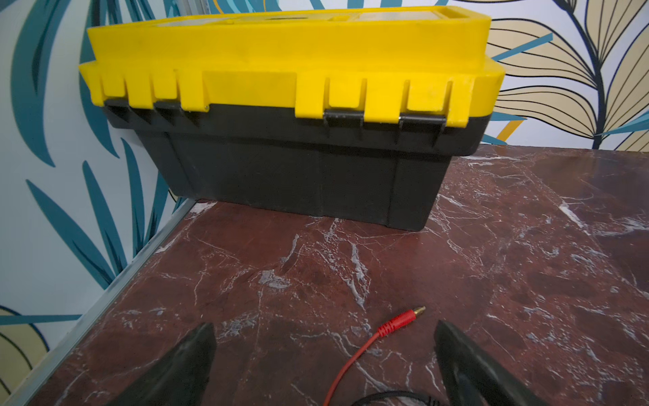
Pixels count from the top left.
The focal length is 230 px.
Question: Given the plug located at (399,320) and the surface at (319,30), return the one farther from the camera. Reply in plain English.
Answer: The plug located at (399,320) is further away.

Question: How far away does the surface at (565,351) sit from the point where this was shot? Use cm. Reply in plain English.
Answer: The depth is 16.9 cm.

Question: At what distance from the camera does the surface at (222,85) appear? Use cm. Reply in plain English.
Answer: Close to 18.0 cm.

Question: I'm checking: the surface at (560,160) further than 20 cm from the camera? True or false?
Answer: True

